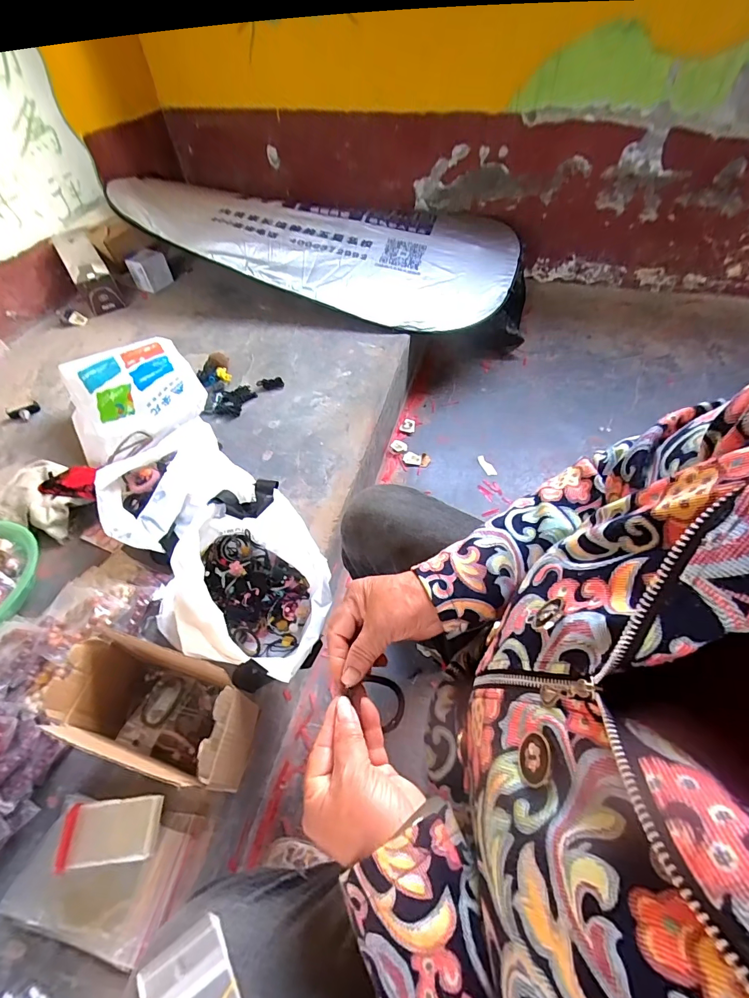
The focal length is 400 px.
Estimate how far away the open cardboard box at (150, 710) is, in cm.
51.4
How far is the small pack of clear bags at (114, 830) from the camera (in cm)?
52.0
